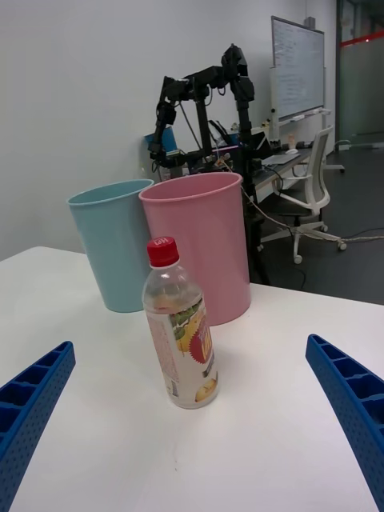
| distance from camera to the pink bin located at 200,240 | 17.7 inches. |
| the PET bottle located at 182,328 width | 2.5 inches. |
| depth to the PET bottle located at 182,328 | 13.1 inches. |
